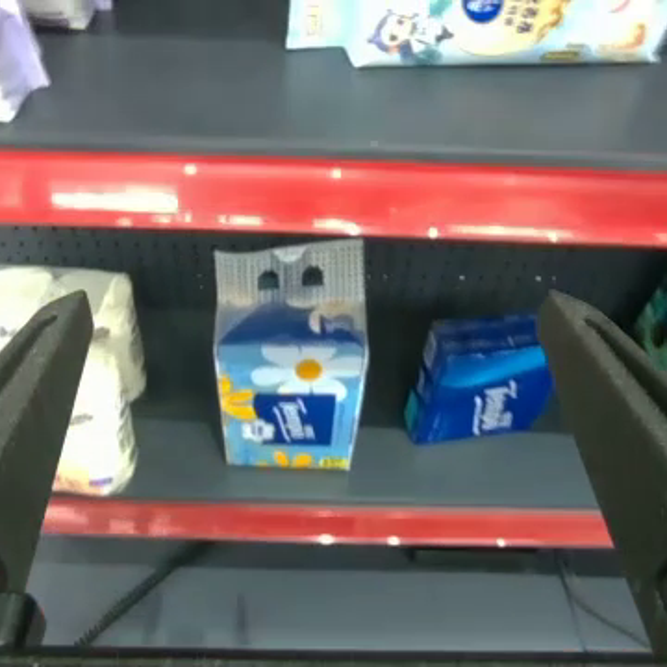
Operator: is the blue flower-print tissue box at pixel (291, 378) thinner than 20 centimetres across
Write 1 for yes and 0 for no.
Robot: 1
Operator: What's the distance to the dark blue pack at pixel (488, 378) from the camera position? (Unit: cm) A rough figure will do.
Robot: 60 centimetres
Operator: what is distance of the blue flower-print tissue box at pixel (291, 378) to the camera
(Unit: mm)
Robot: 550 millimetres
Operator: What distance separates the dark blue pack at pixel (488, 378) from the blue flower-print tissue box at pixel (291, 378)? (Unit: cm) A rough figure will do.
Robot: 20 centimetres
